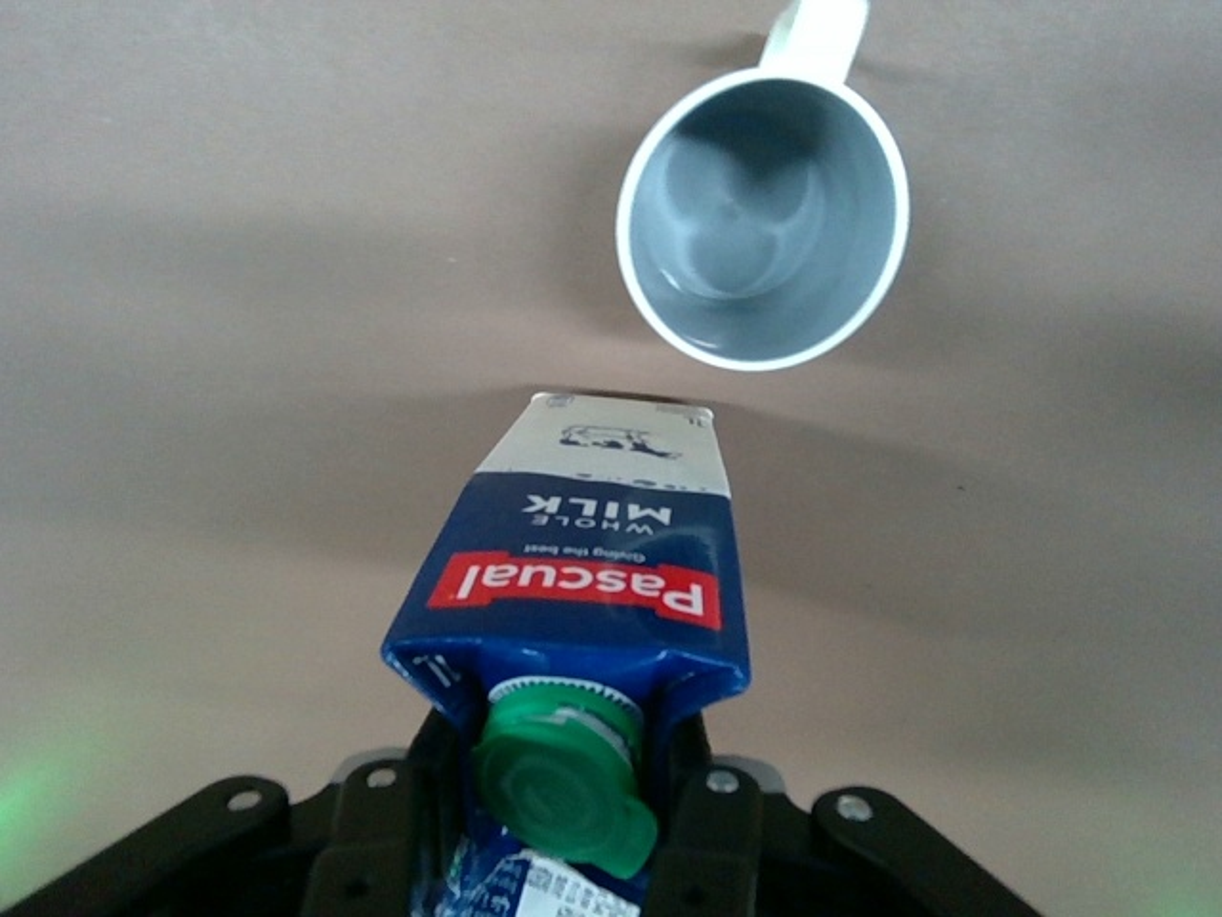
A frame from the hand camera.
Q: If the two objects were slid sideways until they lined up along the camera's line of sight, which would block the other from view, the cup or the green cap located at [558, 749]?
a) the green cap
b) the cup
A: a
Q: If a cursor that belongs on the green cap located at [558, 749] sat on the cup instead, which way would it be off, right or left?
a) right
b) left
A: a
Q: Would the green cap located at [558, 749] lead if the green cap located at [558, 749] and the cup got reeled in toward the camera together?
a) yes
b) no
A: a
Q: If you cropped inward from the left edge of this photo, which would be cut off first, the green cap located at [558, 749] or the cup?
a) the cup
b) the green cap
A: b
